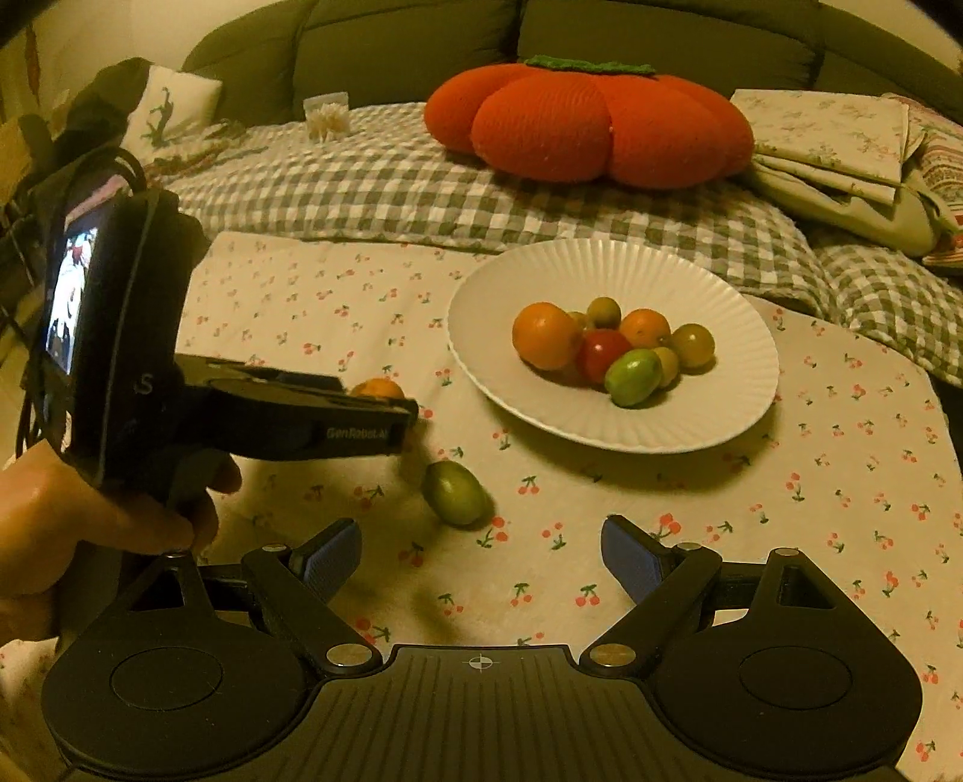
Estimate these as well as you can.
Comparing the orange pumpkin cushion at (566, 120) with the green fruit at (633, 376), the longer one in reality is the orange pumpkin cushion.
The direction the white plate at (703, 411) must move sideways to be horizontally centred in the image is left.
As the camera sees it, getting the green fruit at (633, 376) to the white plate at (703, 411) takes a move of 4 cm right, 2 cm down and 0 cm back.
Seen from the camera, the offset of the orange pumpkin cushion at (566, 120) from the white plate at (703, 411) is 5 cm left, 25 cm up and 8 cm forward.
